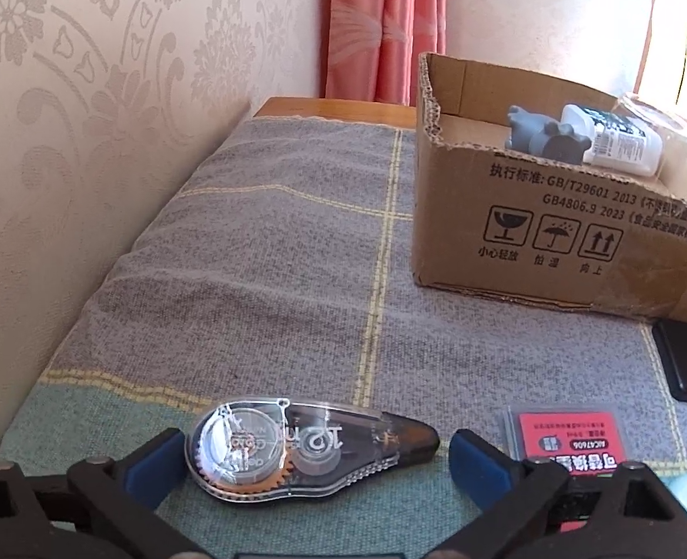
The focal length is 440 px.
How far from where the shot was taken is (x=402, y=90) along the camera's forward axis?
0.82 m

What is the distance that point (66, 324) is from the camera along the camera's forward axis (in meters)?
0.19

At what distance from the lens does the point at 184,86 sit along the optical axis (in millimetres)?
289

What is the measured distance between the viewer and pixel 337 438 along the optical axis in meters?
0.13

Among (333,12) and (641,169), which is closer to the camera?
(641,169)

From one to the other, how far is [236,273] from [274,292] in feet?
0.08

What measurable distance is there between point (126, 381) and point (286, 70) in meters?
0.53

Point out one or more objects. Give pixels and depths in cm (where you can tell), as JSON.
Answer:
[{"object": "clear correction tape dispenser", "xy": [306, 453]}, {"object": "grey figurine", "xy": [541, 135], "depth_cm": 25.2}, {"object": "red card pack", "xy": [567, 441], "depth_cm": 14.1}, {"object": "cardboard box", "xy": [589, 241], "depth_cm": 18.0}]

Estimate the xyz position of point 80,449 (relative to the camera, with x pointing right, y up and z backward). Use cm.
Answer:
(-10.0, -6.3, -13.6)

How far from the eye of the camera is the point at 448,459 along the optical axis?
0.15 meters

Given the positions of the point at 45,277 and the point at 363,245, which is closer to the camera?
the point at 45,277

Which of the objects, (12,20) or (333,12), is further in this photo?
(333,12)

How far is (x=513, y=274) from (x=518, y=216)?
0.107 feet

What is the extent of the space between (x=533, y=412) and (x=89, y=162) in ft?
0.78

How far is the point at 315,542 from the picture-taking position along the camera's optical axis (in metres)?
0.12

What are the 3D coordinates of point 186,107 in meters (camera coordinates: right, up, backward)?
(-0.115, 0.132, -0.296)

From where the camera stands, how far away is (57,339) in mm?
182

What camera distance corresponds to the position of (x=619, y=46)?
108.0cm
